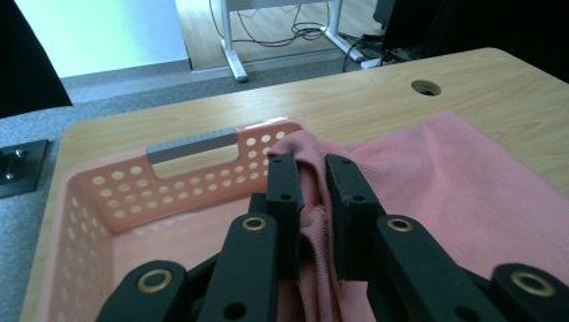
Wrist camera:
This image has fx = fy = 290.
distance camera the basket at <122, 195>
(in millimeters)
approx. 263 mm

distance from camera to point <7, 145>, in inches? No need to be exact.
approx. 49 in

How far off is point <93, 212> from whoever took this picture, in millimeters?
approx. 253 mm

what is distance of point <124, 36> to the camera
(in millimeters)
approx. 1452 mm

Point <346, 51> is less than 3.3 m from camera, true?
yep

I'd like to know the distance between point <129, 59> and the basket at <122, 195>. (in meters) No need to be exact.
approx. 1.55 m

